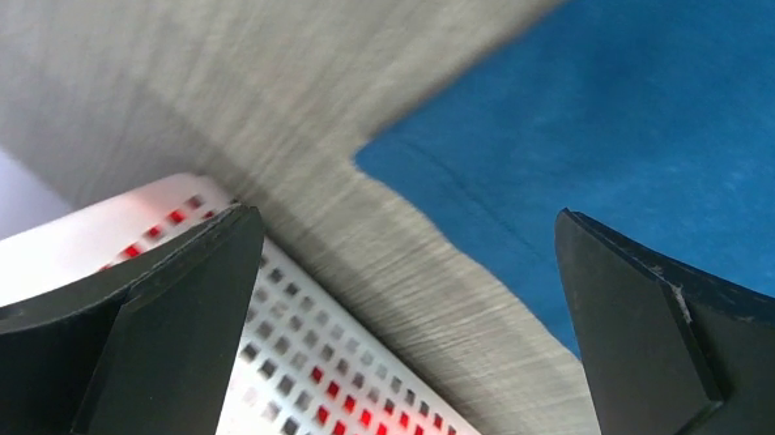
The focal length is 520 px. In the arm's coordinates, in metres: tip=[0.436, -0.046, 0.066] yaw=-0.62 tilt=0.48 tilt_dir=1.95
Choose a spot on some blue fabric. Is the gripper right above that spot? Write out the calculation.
Blue fabric: pixel (663, 106)
Spot straight below the gripper: (462, 131)
Error right in the picture ≈ 0.062 m
Error up in the picture ≈ 0.026 m
Picture right, in the arm's axes = (cos(yaw), sin(yaw)) = (cos(-0.62), sin(-0.62)) = (0.814, -0.581)
Picture up, in the arm's axes = (-sin(yaw), cos(yaw)) = (0.581, 0.814)
Move = error right · picture right + error up · picture up = 0.062 · (0.814, -0.581) + 0.026 · (0.581, 0.814) = (0.066, -0.015) m
Target = tip + move = (0.436, -0.046) + (0.066, -0.015) = (0.502, -0.061) m
Length of the move = √(0.066² + (-0.015)²) = 0.068 m
Lined up (within 0.02 m)? 0.068 ≥ 0.02, so no
